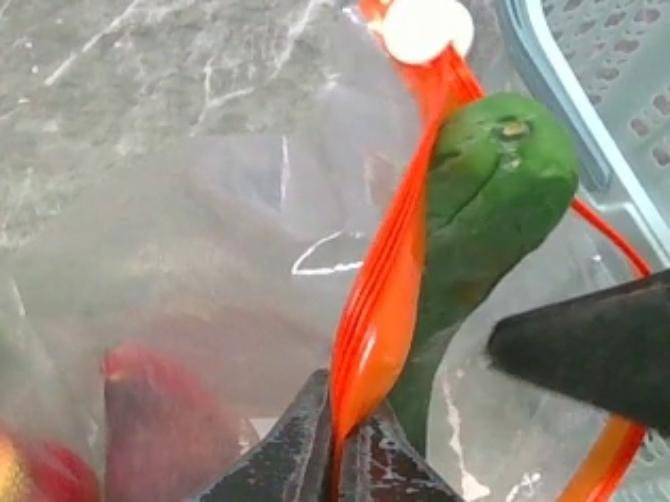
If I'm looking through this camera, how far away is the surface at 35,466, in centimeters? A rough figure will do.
Its depth is about 29 centimeters.
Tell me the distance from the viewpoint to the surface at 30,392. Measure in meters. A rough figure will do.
About 0.33 meters from the camera.
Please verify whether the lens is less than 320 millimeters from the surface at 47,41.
no
